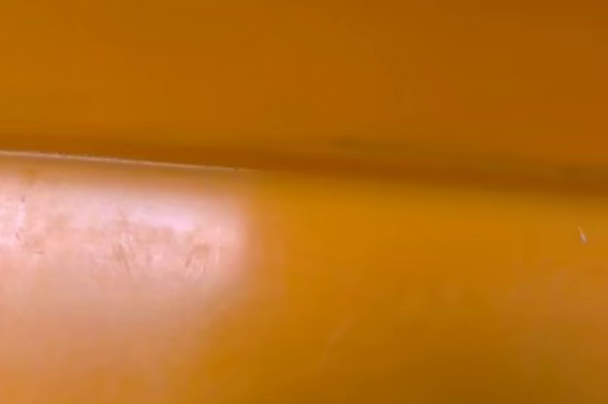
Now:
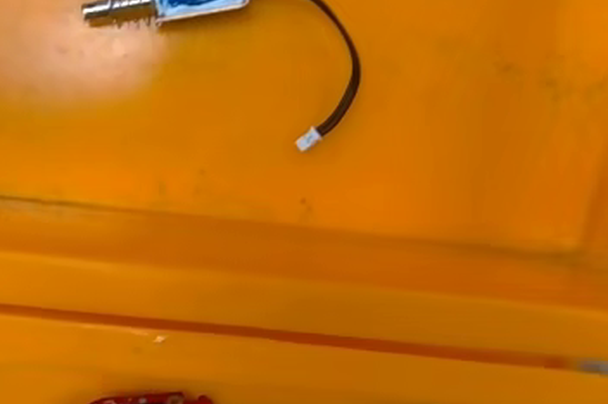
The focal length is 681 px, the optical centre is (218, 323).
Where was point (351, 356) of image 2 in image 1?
out of view
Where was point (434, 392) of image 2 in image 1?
out of view
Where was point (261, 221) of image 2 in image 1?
out of view
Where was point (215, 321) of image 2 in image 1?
out of view
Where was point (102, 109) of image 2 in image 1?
out of view
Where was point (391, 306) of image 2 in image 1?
out of view
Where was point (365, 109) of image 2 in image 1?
out of view
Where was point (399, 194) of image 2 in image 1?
out of view
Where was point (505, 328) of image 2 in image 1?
out of view
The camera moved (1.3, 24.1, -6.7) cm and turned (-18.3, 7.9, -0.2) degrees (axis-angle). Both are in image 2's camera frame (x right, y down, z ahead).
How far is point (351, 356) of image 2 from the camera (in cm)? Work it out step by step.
In image 1: out of view, so can't triangulate
Estimated depth ~ 19.5 cm
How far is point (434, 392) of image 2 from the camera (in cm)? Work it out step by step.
In image 1: out of view, so can't triangulate
Estimated depth ~ 20.0 cm
